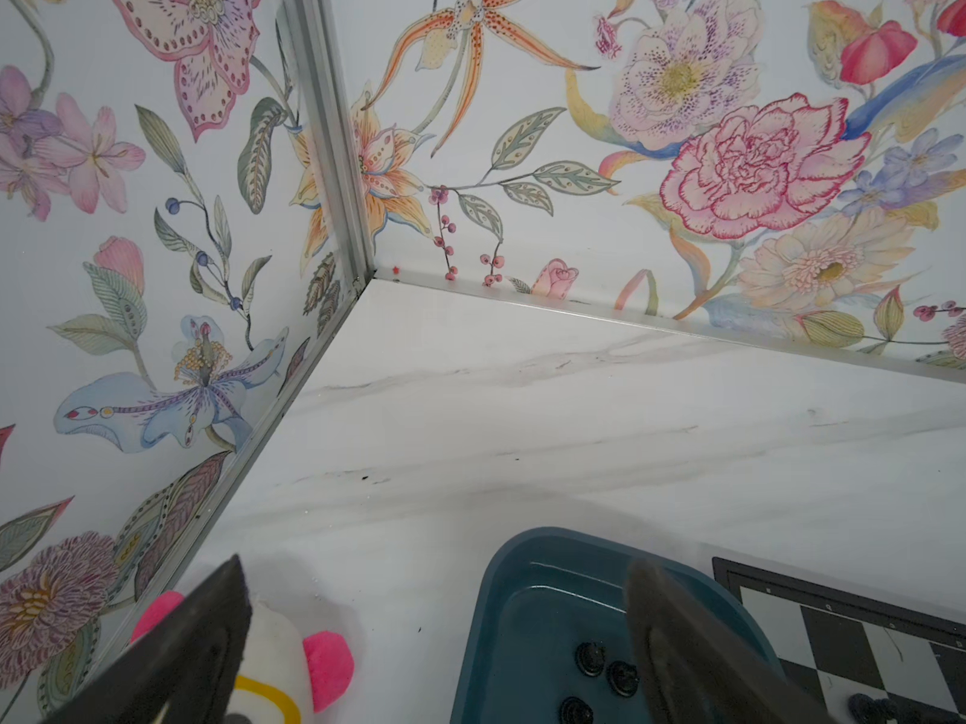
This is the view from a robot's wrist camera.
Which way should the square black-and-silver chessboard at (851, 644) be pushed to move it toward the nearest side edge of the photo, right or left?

Right.

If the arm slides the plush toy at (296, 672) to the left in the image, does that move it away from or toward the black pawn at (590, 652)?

Away from.

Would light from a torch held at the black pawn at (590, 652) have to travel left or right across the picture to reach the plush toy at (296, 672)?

Left.

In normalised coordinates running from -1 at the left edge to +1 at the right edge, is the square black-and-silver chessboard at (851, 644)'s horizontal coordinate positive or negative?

Positive.

